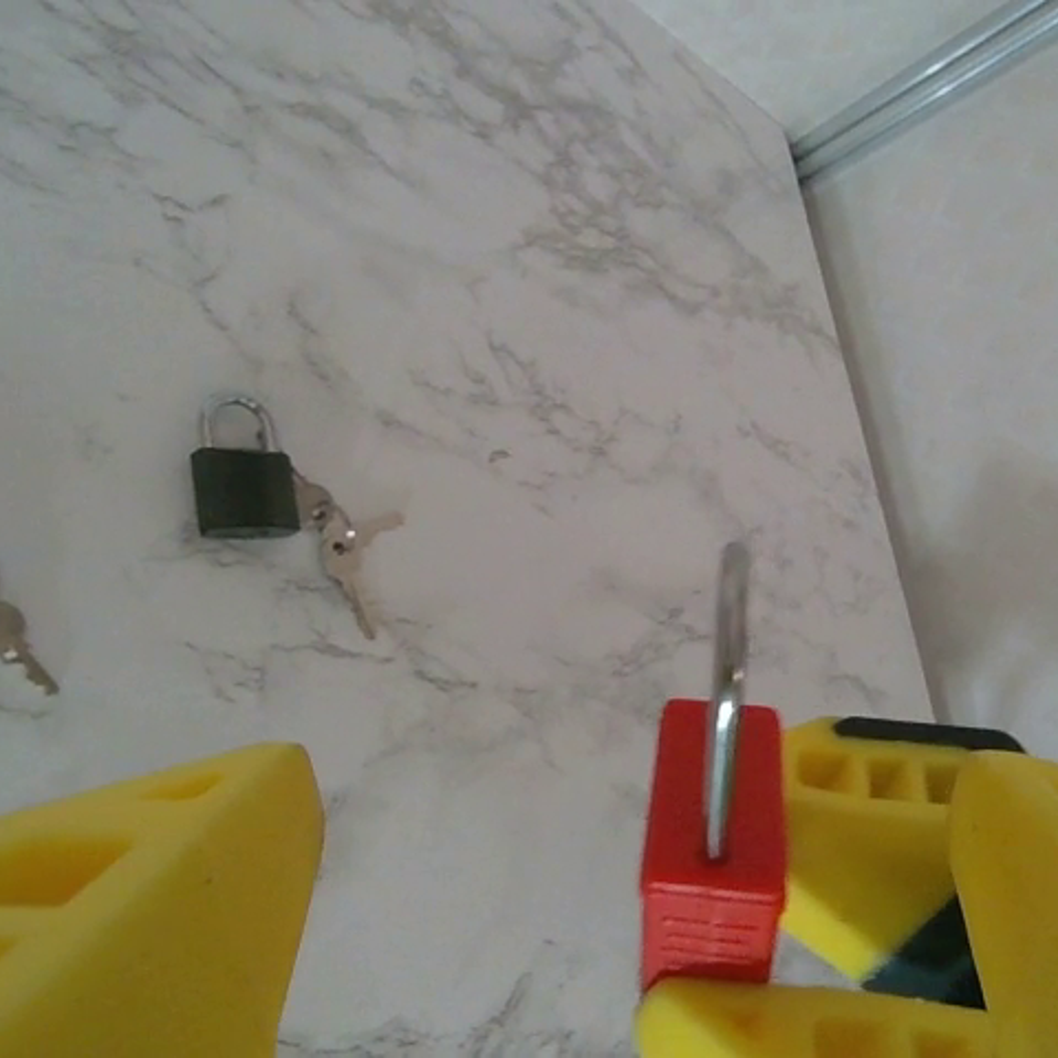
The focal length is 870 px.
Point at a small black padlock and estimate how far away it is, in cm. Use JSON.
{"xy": [245, 490], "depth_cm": 28.0}
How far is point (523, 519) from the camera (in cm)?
39.2
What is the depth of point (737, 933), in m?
0.121
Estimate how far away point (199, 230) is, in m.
0.310
